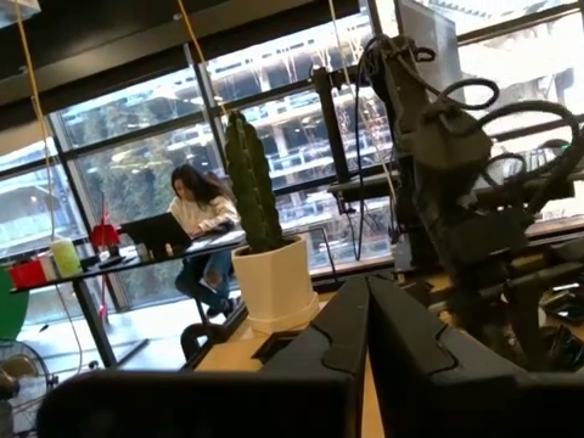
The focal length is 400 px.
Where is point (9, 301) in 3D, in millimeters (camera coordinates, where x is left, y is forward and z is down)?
(2071, 3094, 606)

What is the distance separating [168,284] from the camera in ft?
11.407

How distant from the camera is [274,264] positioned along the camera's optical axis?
2.120 ft

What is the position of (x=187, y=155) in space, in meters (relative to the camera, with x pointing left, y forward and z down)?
(0.881, 3.481, -0.546)

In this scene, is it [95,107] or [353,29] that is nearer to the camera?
[353,29]

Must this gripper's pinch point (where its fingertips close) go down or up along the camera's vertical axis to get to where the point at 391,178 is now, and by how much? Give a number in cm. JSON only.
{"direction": "up", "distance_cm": 14.5}

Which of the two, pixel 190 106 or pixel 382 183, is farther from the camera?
pixel 190 106

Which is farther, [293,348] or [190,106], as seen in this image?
[190,106]

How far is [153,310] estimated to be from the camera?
3.560 m

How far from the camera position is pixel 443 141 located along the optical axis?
339mm

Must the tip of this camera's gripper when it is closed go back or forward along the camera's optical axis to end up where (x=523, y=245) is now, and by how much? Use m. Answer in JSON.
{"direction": "forward", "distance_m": 0.185}

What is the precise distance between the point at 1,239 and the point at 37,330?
95.3cm

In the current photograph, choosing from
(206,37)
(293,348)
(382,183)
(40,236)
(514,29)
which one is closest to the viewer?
(293,348)

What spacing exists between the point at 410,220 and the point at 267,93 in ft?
9.204

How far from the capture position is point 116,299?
361.8 centimetres

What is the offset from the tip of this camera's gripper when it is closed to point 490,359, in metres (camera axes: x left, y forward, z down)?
(-0.009, -0.050, 0.002)

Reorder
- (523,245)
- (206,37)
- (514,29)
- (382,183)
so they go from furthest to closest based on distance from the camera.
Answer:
(206,37), (514,29), (382,183), (523,245)

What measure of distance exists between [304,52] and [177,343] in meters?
2.394

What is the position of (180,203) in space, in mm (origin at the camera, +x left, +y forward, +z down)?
(681, 2518, -93)

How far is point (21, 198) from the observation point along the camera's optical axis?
3.751m

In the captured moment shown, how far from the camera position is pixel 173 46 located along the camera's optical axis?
10.568ft

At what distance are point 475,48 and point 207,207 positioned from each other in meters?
2.324

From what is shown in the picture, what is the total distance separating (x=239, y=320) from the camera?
0.733 metres

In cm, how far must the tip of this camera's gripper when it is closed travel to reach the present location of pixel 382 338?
2.7

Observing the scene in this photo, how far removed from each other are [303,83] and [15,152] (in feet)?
8.384

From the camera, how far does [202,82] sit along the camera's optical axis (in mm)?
3307

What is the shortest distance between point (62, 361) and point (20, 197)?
1.760 m
